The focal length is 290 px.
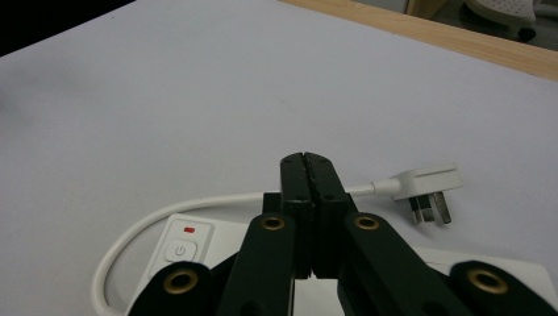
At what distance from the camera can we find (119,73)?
0.339 m

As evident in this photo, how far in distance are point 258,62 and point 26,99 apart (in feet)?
0.869

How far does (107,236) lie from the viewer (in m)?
0.203

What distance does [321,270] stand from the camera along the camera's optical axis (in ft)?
0.255

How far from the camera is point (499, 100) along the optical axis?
25.7cm

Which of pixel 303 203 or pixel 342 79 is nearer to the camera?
pixel 303 203

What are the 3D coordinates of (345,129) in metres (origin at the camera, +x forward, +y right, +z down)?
(0.249, 0.058, -0.024)

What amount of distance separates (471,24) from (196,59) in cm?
162.1

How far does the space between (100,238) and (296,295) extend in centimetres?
14.8

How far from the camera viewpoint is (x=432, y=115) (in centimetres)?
25.2

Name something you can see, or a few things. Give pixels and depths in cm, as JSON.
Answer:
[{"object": "power strip", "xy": [187, 246], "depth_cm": 16.5}, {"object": "white plug", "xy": [427, 187], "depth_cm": 17.2}]

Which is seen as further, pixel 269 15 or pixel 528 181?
pixel 269 15

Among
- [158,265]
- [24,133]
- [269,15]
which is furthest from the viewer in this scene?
[269,15]

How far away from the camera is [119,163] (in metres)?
0.246

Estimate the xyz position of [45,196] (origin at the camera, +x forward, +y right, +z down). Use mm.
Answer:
(231, -190, 32)

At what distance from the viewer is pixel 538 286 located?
14.0cm

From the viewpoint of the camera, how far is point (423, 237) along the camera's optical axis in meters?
0.184

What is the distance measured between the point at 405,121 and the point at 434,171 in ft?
0.286
